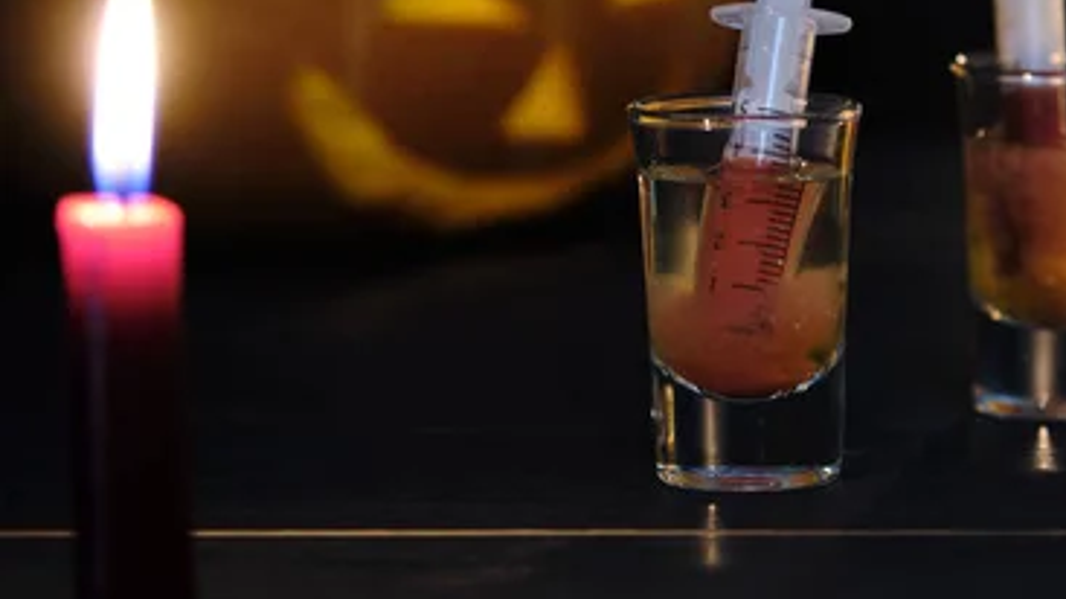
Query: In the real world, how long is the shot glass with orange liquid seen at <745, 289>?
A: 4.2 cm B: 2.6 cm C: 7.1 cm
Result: C
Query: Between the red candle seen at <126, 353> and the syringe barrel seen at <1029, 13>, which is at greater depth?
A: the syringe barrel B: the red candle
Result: A
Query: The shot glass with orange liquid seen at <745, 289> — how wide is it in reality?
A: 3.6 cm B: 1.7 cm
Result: A
